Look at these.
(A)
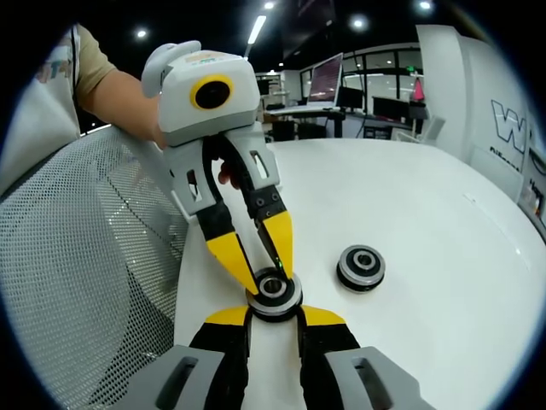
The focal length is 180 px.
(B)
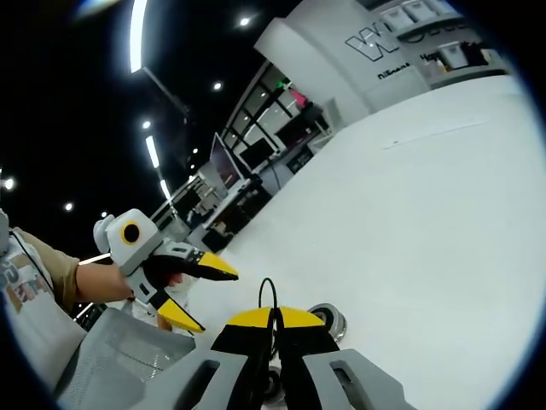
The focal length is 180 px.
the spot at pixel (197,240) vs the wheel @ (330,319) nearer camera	the wheel @ (330,319)
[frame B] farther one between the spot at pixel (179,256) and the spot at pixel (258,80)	the spot at pixel (258,80)
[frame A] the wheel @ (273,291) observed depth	12.4 centimetres
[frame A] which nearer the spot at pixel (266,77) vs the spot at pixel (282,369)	the spot at pixel (282,369)
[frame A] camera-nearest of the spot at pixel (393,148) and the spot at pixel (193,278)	the spot at pixel (193,278)
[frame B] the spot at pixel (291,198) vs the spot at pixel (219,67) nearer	the spot at pixel (291,198)
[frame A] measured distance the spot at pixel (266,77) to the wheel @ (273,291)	480.7 centimetres
